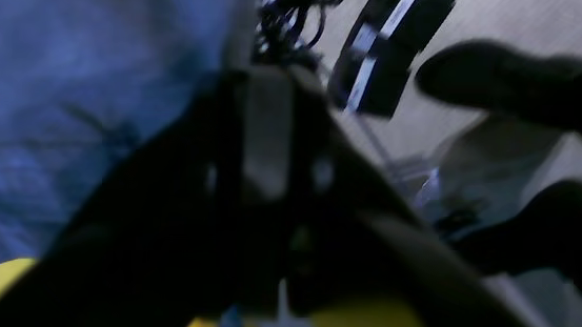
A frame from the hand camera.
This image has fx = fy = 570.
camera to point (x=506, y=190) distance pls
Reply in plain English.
Point (x=506, y=190) lies at roughly 1099 mm from the camera.
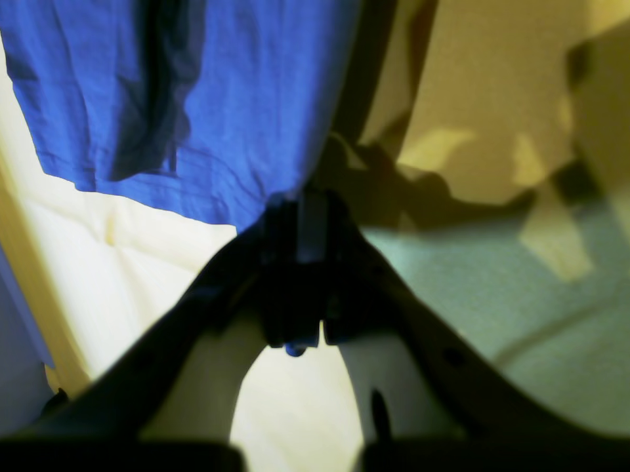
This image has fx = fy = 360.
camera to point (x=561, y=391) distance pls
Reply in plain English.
Point (x=561, y=391) lies at roughly 129 mm from the camera.
